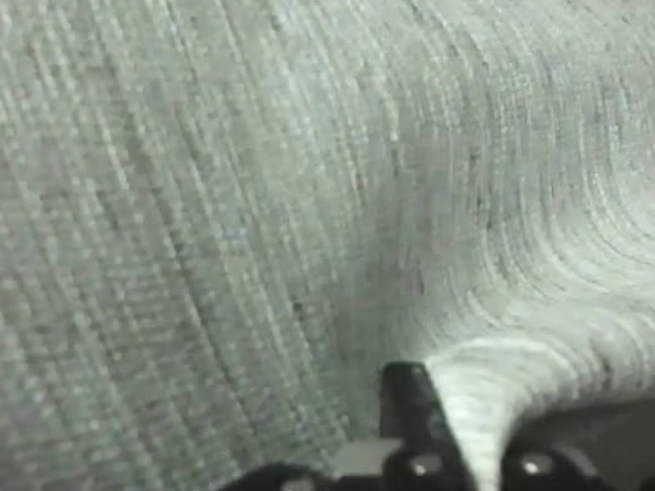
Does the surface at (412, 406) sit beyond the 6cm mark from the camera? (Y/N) Y
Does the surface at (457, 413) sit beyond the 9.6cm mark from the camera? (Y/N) Y
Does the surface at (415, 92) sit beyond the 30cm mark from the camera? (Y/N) N
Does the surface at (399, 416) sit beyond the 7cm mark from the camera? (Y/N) Y
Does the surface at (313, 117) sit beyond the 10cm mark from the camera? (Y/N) Y
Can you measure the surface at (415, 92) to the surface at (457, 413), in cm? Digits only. 6.5
